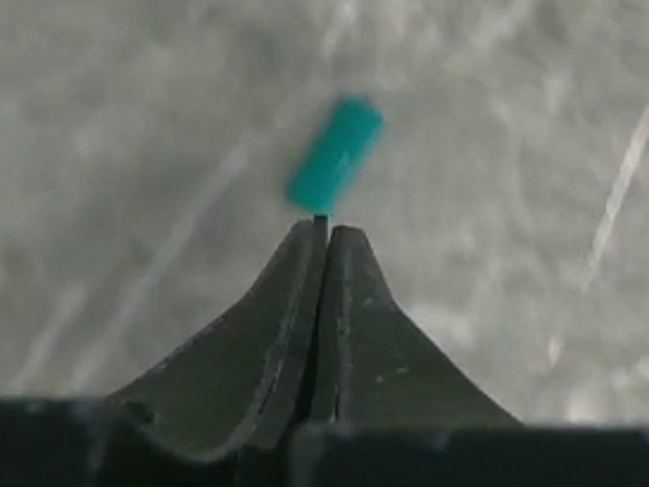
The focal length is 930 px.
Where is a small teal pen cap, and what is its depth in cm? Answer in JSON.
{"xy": [355, 127], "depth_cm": 23.3}
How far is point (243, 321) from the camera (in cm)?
10.1
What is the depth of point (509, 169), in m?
0.27
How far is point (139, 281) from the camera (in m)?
0.22
